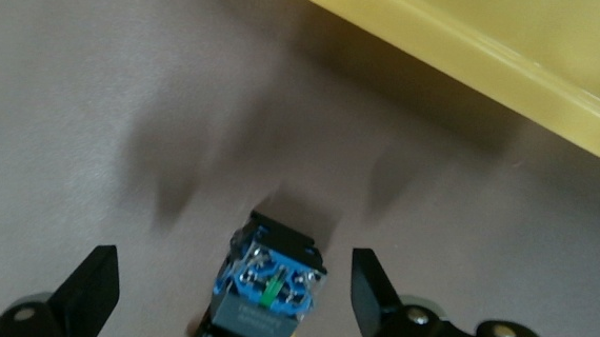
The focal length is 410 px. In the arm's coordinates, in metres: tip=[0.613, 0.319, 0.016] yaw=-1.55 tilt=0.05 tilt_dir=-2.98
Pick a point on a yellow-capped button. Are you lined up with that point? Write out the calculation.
Yellow-capped button: at (265, 298)
Where the gripper would land: (239, 259)
Error right in the picture ≈ 0.010 m
Error up in the picture ≈ -0.009 m
Picture right, in the arm's axes = (cos(yaw), sin(yaw)) = (cos(-1.55), sin(-1.55)) = (0.021, -1.000)
Picture up, in the arm's axes = (-sin(yaw), cos(yaw)) = (1.000, 0.021)
Move = error right * picture right + error up * picture up = 0.010 * (0.021, -1.000) + (-0.009) * (1.000, 0.021) = (-0.009, -0.010) m
Target = tip + move = (0.613, 0.319) + (-0.009, -0.010) = (0.604, 0.309) m
Length of the move = sqrt((-0.009)^2 + (-0.010)^2) = 0.013 m
Lined up (within 0.02 m)? 0.013 < 0.02, so yes
